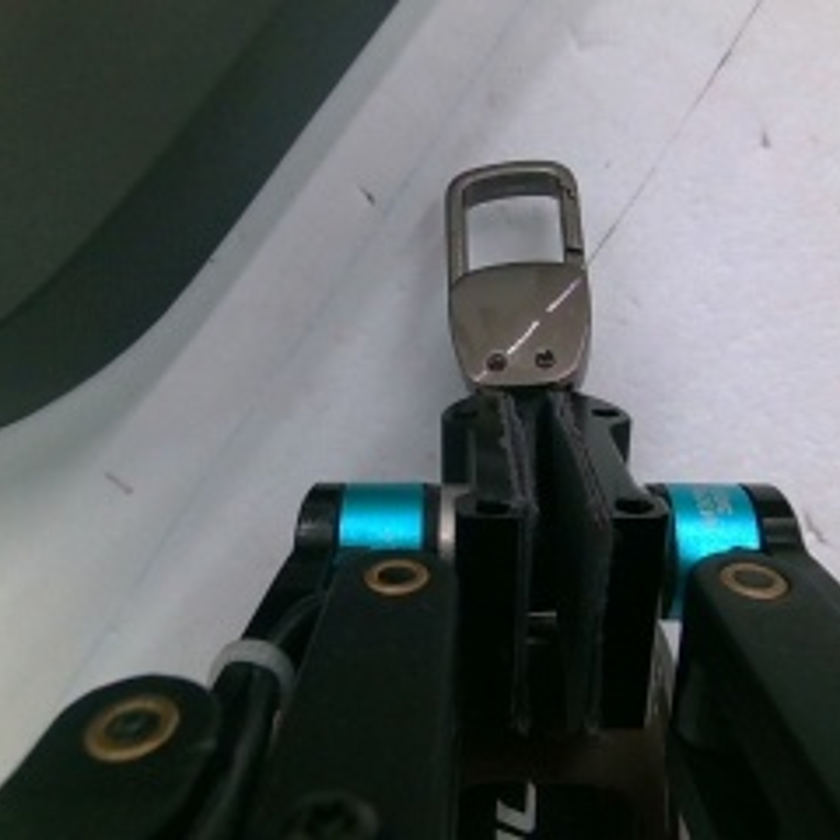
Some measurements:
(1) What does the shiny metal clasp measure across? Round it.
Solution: 0.02 meters
